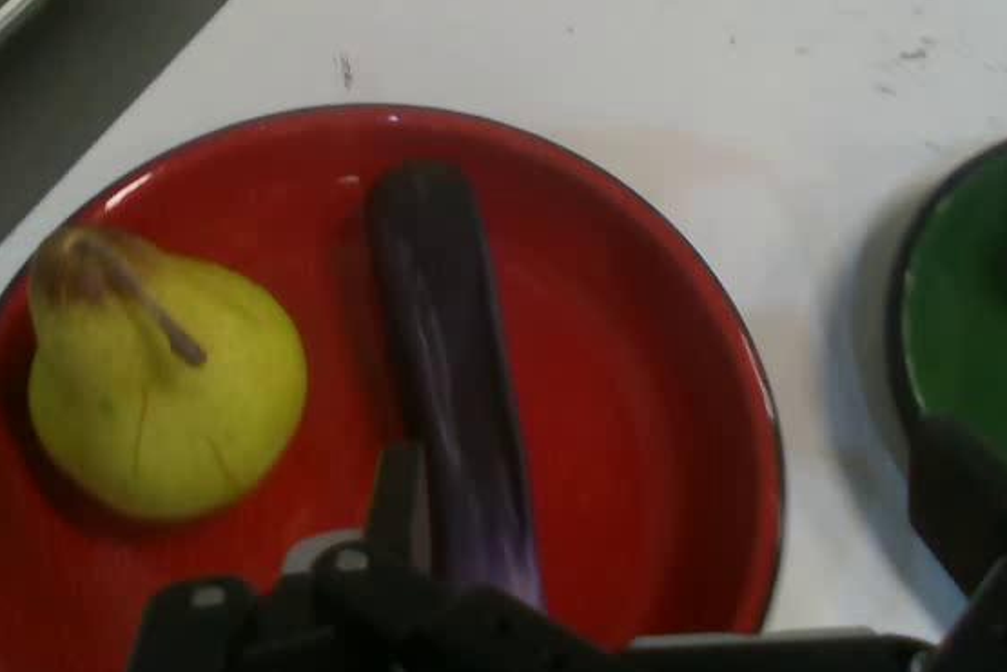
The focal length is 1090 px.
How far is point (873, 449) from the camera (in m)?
0.367
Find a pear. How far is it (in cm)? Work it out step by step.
Location: (164, 395)
Edges: (35, 343), (294, 433)
Span in pixels = sqrt((294 - 35)^2 + (433 - 343)^2) = 274 px
Physical span: about 7.4 cm
Distance from the camera = focal length * physical span / span in pixels = 1090 * 7.4 / 274 = 29.4 cm
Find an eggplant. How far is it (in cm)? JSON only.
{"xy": [452, 367], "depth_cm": 33.3}
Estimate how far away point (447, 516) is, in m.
0.311
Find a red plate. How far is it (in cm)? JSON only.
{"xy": [645, 331], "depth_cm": 37.0}
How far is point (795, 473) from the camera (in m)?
0.360
